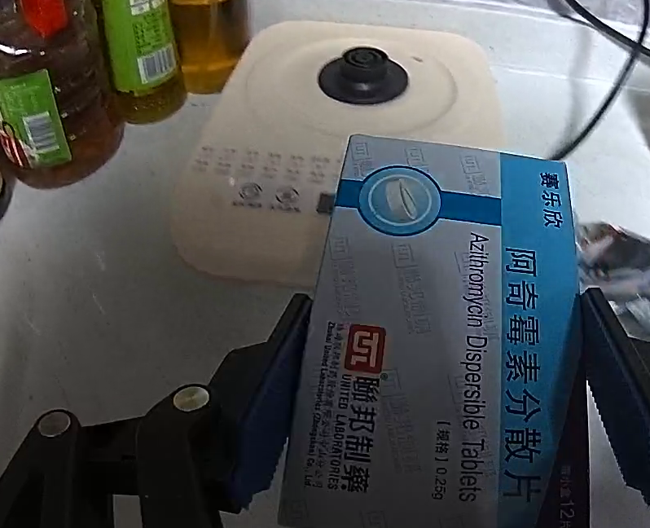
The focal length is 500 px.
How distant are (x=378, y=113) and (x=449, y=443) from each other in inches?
8.48

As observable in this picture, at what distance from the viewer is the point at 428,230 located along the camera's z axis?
12.2 centimetres

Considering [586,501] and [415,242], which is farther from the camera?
[415,242]

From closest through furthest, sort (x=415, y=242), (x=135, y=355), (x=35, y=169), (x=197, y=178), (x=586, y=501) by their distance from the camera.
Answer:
(x=586, y=501) → (x=415, y=242) → (x=135, y=355) → (x=197, y=178) → (x=35, y=169)

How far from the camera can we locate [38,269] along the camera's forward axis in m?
0.243

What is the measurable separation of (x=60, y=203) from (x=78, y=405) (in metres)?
0.130

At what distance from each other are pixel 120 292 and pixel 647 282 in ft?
0.793

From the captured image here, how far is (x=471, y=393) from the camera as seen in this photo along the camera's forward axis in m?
0.103

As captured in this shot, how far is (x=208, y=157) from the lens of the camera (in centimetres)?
25.2

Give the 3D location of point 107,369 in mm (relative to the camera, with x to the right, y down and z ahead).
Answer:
(-100, 50, 209)

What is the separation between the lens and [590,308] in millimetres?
103

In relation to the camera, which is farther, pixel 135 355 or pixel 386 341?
pixel 135 355

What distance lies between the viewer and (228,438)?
0.274 feet

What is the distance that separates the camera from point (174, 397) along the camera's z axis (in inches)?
3.61

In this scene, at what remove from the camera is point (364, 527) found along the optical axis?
92 millimetres

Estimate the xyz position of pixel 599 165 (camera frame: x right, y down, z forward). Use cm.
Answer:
(17.8, -6.2, 28.8)

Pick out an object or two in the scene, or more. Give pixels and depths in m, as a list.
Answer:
- crumpled foil wrapper (641,296): 0.175 m

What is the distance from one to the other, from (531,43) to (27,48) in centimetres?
35.4
